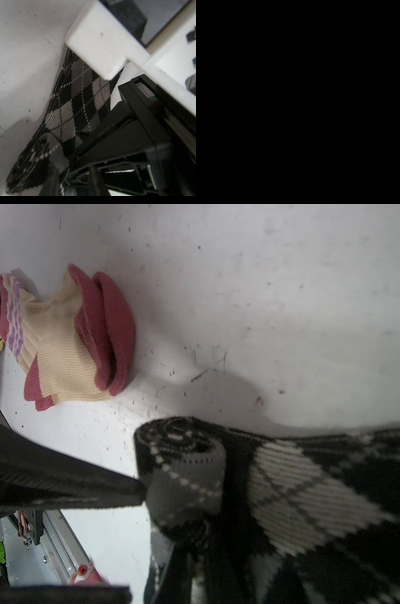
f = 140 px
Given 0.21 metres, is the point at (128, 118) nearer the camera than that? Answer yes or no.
Yes.
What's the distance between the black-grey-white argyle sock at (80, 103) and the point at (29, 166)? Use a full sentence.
The black-grey-white argyle sock at (80, 103) and the point at (29, 166) sit about 0.076 metres from each other.
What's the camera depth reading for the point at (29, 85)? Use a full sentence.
The camera is separated from the point at (29, 85) by 0.118 metres.
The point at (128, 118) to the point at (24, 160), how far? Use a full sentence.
Going straight from the point at (128, 118) to the point at (24, 160) covers 0.090 metres.
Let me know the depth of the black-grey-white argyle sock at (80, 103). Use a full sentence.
The black-grey-white argyle sock at (80, 103) has a depth from the camera of 0.151 metres.
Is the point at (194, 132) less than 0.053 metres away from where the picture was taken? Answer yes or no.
No.
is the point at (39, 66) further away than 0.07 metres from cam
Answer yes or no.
Yes.
